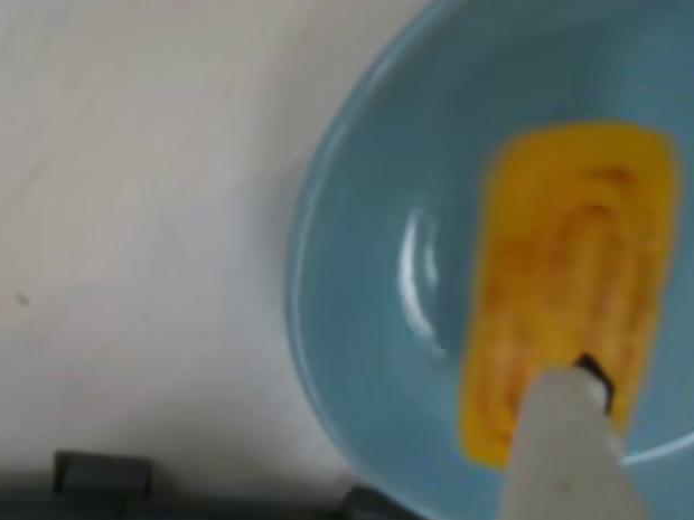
Q1. What's the depth to the spot at (449, 111)? Give it in cm. Roughly is fine.
A1. approximately 13 centimetres

Q2. How far away from the viewer does the spot at (240, 130) sit? Give it in cm. Roughly is fine.
A2. approximately 13 centimetres

Q3. What's the camera depth reading for the spot at (172, 29)? Give it in cm. Roughly is fine.
A3. approximately 12 centimetres

Q4. What distance separates the spot at (449, 111) from the spot at (345, 82)? Give it in cm. Roughly is fine.
A4. approximately 4 centimetres

Q5. Now find how far the spot at (640, 167) is from the spot at (294, 75). Give it in cm. Roughly is fine.
A5. approximately 11 centimetres

Q6. camera to the spot at (294, 75) distance pls
Give it in cm. Roughly is fine.
A6. approximately 13 centimetres

Q7. In three-dimensional space, how far apart are the spot at (240, 130) and the spot at (172, 29)? Give it in cm. Roughly is fine.
A7. approximately 3 centimetres

